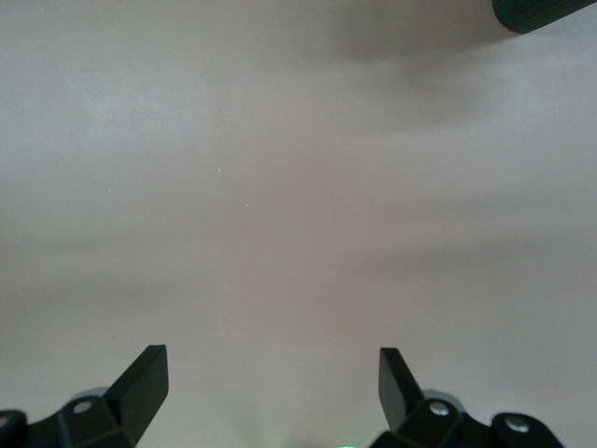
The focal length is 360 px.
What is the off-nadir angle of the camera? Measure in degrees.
13 deg
